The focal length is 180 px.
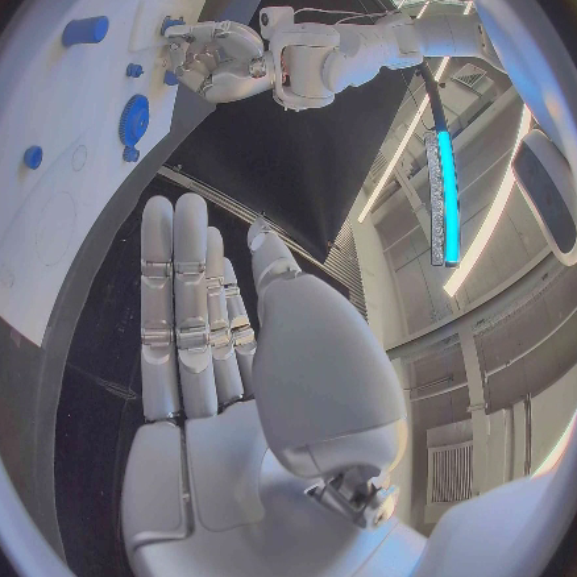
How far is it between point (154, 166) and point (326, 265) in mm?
1294

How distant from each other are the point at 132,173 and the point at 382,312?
2172 mm

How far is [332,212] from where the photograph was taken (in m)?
1.360

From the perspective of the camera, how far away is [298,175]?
44.56 inches

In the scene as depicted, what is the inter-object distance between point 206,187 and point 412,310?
2727mm

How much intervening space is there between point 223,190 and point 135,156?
3.051 feet

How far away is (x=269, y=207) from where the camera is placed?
1.185m

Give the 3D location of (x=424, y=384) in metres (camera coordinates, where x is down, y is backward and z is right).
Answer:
(0.939, -1.732, 1.719)

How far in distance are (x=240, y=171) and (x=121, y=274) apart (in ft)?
2.682

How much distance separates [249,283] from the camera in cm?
85.9

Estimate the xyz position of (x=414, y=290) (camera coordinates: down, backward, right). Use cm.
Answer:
(1.7, -227.8, 187.3)

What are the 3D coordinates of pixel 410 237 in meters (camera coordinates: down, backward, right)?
(-0.670, -2.511, 2.014)

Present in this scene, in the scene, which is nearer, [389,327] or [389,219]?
[389,327]

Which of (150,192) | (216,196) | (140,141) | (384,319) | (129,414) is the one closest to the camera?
(140,141)

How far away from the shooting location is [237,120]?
843 millimetres

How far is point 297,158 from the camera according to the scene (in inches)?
42.04

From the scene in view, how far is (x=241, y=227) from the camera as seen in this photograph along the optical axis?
37.11 inches

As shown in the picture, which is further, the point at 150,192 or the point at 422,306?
the point at 422,306

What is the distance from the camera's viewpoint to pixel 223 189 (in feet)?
3.332

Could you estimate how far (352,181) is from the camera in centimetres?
125.6

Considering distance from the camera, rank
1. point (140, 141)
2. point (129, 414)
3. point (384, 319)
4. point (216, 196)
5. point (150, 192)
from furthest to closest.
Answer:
point (384, 319) > point (216, 196) > point (150, 192) > point (129, 414) > point (140, 141)

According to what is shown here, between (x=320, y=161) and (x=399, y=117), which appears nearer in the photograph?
(x=320, y=161)

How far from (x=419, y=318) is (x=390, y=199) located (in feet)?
5.858
